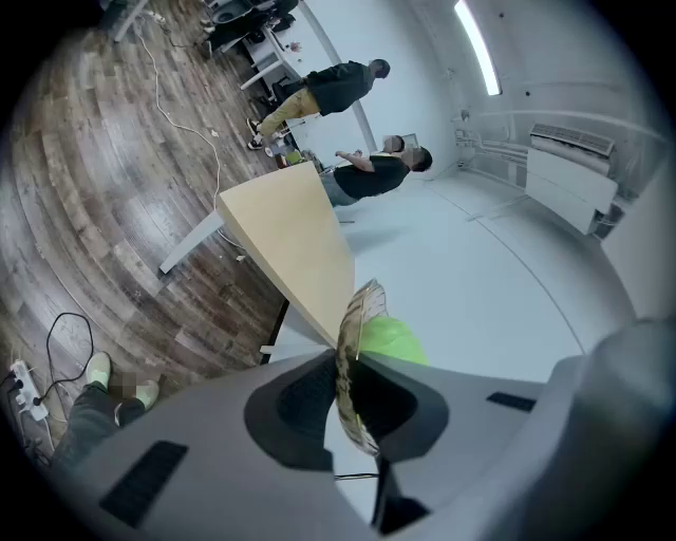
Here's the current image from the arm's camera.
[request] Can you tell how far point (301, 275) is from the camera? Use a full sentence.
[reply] The estimated depth of point (301, 275) from the camera is 0.624 meters.
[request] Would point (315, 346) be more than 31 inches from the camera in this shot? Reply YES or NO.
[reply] YES.
